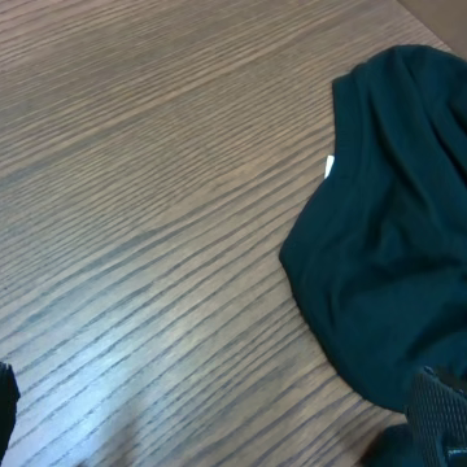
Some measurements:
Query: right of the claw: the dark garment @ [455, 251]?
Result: Yes.
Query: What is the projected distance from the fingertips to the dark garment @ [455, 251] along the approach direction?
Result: ~17.4 cm.
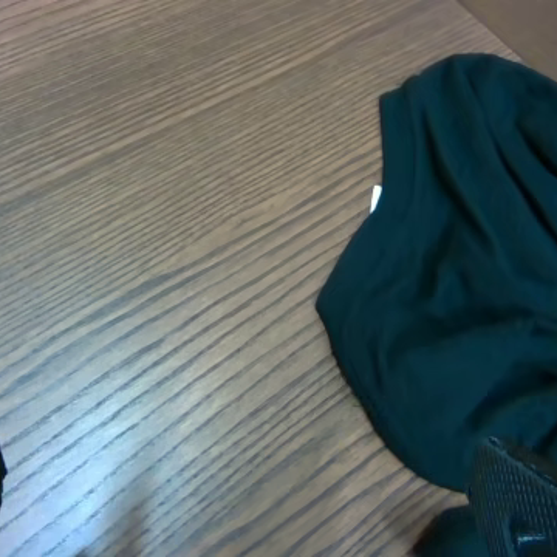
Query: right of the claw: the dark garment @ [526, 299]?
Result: Yes.
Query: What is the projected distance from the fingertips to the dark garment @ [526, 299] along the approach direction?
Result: ~17.4 cm.
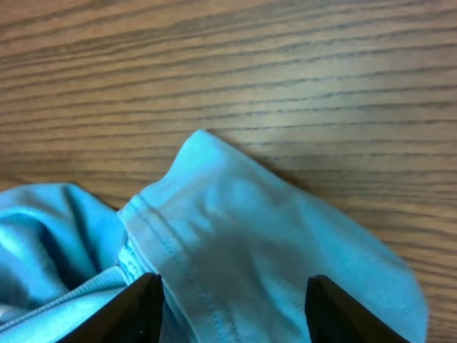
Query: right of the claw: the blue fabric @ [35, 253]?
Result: No.
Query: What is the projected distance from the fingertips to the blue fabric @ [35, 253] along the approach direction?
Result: ~6.9 cm.
